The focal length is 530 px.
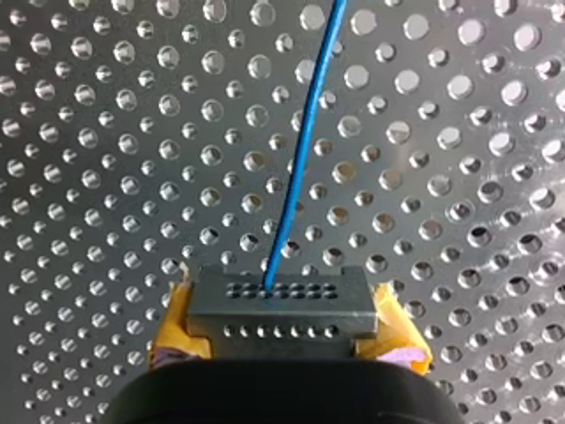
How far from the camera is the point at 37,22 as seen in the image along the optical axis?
0.767ft

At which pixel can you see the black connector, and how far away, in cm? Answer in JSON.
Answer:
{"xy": [281, 306], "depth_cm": 11.8}

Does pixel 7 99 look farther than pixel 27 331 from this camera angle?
No

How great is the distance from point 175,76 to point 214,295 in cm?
13.7

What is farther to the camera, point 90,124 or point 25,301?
point 25,301

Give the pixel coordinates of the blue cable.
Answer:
(299, 159)

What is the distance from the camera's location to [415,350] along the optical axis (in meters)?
0.116

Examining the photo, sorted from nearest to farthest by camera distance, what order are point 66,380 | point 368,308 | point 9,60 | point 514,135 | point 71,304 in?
point 368,308, point 514,135, point 9,60, point 71,304, point 66,380

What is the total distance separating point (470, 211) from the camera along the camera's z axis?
0.226m

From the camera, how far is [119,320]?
0.283 meters

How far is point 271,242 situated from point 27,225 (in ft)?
0.421

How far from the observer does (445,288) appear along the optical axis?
24.2cm

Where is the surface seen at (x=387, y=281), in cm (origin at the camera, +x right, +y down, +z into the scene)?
(4.8, 3.2, 24.4)

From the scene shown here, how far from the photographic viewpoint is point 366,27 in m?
0.209

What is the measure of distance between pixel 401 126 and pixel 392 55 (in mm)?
28

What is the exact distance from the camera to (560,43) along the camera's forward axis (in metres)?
0.198

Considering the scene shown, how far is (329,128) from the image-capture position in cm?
22.5

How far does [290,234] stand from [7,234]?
0.494ft

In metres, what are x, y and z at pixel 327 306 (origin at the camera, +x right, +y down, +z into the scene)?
(0.010, 0.021, 0.117)

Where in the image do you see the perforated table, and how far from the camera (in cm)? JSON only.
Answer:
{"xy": [518, 177], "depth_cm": 21.9}
